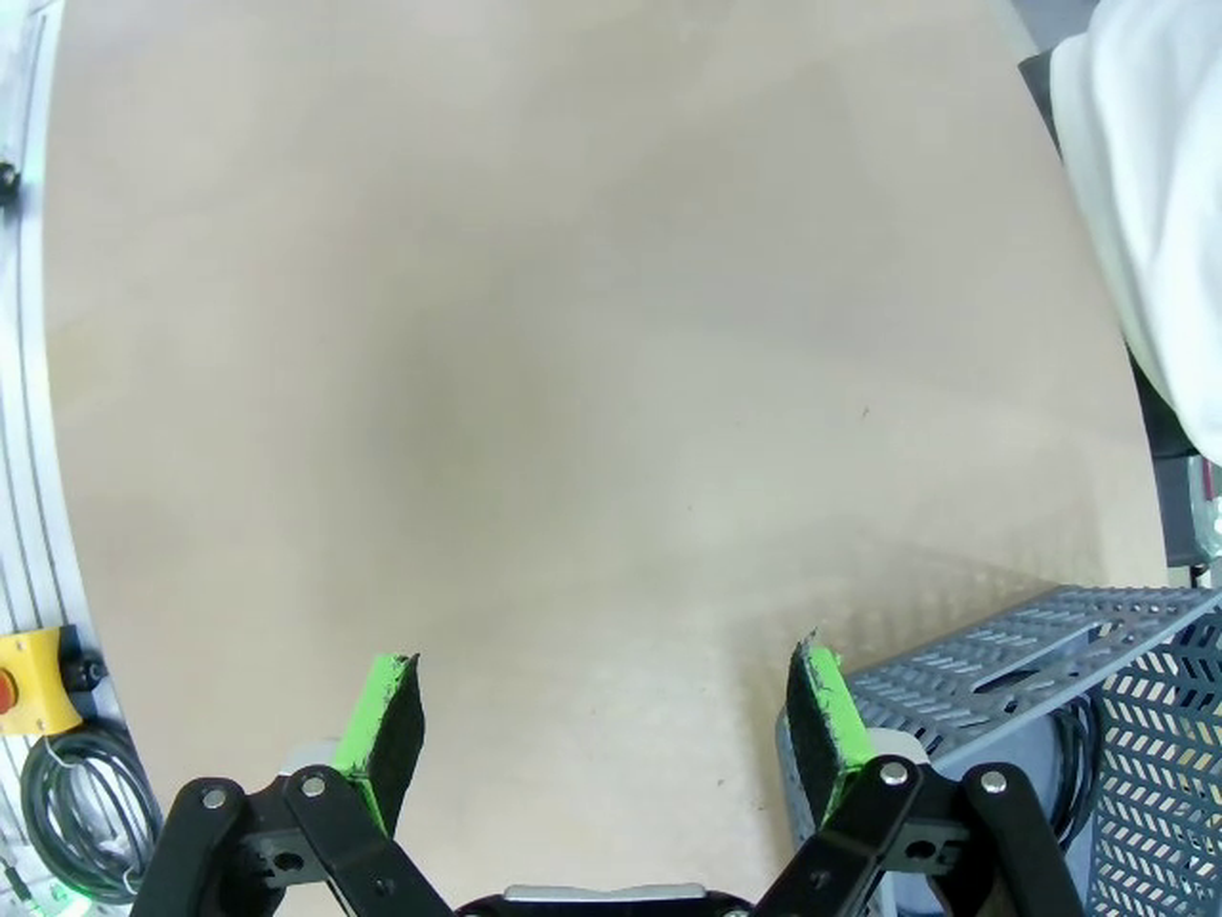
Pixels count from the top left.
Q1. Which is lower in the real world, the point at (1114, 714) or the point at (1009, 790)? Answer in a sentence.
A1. It's the point at (1114, 714).

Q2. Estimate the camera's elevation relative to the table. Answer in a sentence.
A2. The camera is at 29.8 centimetres.

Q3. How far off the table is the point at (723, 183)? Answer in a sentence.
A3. Its height is 0.0 centimetres.

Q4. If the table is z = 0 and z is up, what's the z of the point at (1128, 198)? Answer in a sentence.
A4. It's 3.7 centimetres up.

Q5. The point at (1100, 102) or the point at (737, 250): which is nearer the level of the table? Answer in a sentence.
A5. It's the point at (737, 250).

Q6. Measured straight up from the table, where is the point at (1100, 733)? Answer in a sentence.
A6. It's 1.7 centimetres up.

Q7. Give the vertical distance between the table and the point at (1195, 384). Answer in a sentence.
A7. It's 3.0 centimetres up.

